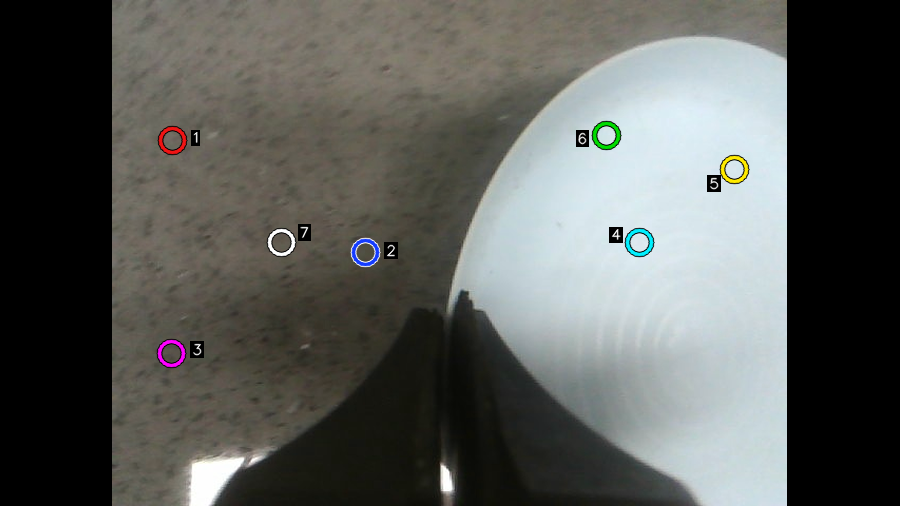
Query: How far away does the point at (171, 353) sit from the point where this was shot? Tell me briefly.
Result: Looks like 18.4 cm.
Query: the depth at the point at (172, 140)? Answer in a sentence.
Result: The point at (172, 140) sits about 19.7 cm away.
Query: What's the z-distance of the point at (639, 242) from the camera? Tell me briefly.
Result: 16.5 cm.
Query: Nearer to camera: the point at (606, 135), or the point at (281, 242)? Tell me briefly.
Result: Should be the point at (606, 135).
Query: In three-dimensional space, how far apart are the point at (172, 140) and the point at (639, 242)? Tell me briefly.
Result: Just about 17.2 cm.
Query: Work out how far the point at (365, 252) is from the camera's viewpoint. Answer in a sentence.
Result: It's about 19.9 cm away.
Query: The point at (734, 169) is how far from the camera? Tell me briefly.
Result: Around 17.3 cm.
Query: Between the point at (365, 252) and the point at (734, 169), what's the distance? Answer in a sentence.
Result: It's about 13.3 cm.
